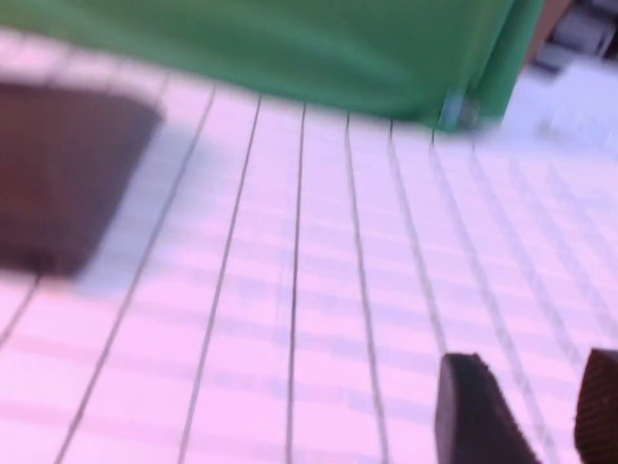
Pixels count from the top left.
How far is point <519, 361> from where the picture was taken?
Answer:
Close to 356 millimeters.
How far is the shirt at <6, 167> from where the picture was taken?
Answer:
Close to 387 millimeters.
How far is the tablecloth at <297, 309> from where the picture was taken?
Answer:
Close to 347 millimeters.
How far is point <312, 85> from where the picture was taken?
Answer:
Close to 658 millimeters.
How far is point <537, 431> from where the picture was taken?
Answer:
Close to 311 millimeters.
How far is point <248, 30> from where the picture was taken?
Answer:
Close to 628 millimeters.
